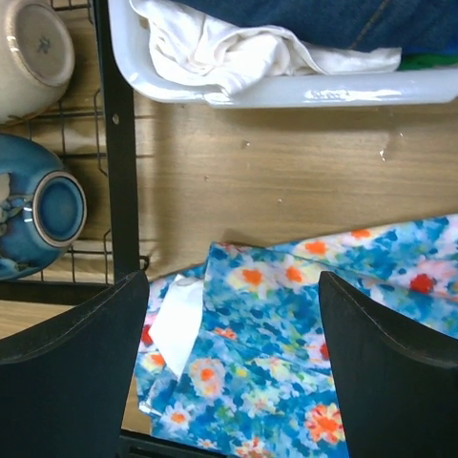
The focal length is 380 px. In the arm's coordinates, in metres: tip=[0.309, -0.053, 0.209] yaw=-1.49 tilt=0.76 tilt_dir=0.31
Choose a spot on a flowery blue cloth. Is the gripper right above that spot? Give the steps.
Flowery blue cloth: at (254, 393)
Where the gripper would land: (284, 223)
Offset right in the picture ≈ -0.026 m
Offset up in the picture ≈ -0.160 m
Picture right, in the arm's axes = (cos(yaw), sin(yaw)) = (cos(-1.49), sin(-1.49)) = (0.081, -0.997)
Picture up, in the arm's axes = (-sin(yaw), cos(yaw)) = (0.997, 0.081)
Move = offset right * picture right + offset up * picture up = -0.026 * (0.081, -0.997) + (-0.160) * (0.997, 0.081) = (-0.162, 0.013) m
Goal = tip + move = (0.309, -0.053) + (-0.162, 0.013) = (0.147, -0.040) m
Length of the move = sqrt((-0.162)^2 + 0.013^2) = 0.163 m
Lined up (within 0.02 m)? 0.163 >= 0.02, so no
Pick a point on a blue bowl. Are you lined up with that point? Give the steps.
Blue bowl: at (11, 205)
Where the gripper would land: (284, 223)
Offset right in the picture ≈ -0.181 m
Offset up in the picture ≈ 0.024 m
Picture right, in the arm's axes = (cos(yaw), sin(yaw)) = (cos(-1.49), sin(-1.49)) = (0.081, -0.997)
Picture up, in the arm's axes = (-sin(yaw), cos(yaw)) = (0.997, 0.081)
Move = offset right * picture right + offset up * picture up = -0.181 * (0.081, -0.997) + 0.024 * (0.997, 0.081) = (0.009, 0.182) m
Goal = tip + move = (0.309, -0.053) + (0.009, 0.182) = (0.318, 0.129) m
Length of the move = sqrt(0.009^2 + 0.182^2) = 0.182 m
Lined up (within 0.02 m)? 0.182 >= 0.02, so no
